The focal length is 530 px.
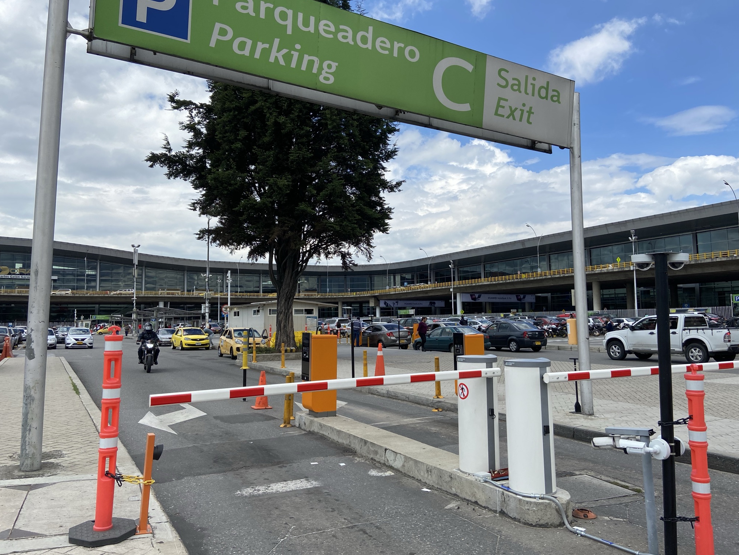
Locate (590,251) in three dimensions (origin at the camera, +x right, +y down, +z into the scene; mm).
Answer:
(32131, -3789, 76532)

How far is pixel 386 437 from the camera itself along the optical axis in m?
6.88

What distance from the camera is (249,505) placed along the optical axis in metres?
4.97

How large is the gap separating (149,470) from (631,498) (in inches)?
172

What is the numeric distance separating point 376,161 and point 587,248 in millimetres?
61762

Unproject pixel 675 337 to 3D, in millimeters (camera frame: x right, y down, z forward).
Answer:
(10412, 2051, 17934)

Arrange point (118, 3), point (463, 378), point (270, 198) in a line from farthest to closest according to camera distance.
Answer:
point (270, 198) > point (118, 3) > point (463, 378)

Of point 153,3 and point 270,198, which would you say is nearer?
point 153,3

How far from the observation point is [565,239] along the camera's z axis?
7498cm

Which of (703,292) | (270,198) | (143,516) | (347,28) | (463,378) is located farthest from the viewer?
(703,292)

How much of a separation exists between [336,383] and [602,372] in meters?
2.65

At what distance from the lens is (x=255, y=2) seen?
7.37 meters

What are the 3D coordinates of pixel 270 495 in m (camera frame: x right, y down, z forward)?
(-0.99, 2.16, 5.24)

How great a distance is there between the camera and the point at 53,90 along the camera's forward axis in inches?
238

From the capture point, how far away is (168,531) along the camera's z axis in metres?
4.08

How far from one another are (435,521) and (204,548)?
1.87 meters

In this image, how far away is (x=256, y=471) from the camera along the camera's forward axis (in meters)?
6.09

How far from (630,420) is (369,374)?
9.04m

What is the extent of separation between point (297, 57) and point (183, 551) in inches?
258

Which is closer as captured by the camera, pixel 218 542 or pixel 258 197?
pixel 218 542

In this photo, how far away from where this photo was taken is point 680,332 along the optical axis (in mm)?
17855

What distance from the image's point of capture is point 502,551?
12.7 ft

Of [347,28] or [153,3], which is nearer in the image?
[153,3]
